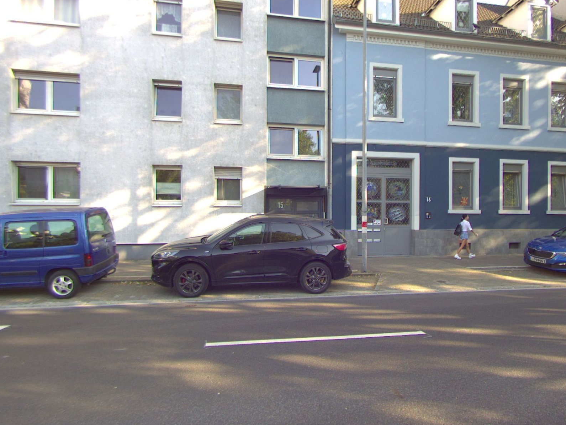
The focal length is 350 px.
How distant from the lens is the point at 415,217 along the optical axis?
13.1 metres

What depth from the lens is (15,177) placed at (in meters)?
11.7

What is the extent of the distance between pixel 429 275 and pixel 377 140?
18.6 feet

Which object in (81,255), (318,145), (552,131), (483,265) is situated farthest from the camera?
(552,131)

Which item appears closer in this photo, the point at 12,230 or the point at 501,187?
the point at 12,230

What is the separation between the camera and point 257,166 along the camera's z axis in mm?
12399

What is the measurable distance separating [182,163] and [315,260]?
6526 millimetres

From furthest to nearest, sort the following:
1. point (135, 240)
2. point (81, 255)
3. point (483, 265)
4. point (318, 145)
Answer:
1. point (318, 145)
2. point (135, 240)
3. point (483, 265)
4. point (81, 255)

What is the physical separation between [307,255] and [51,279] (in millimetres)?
5279

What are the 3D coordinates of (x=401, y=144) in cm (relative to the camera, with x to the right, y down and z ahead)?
(451, -245, 1301)

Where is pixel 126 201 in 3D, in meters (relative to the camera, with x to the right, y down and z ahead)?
(-5.14, -0.34, 11.89)

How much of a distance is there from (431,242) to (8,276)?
12.7m

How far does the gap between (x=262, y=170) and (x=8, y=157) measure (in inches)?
311

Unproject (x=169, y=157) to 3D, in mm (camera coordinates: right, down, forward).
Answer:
(-3776, -1771, 12046)

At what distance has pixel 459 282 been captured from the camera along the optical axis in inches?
335

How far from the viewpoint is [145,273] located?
31.7ft

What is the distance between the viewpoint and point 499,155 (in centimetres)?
1367

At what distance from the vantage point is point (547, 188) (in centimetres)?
1513

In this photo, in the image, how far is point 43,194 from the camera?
466 inches

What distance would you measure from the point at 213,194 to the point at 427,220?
809cm

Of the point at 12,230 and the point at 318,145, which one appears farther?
the point at 318,145

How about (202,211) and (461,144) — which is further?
(461,144)

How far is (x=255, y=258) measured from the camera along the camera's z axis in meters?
7.55
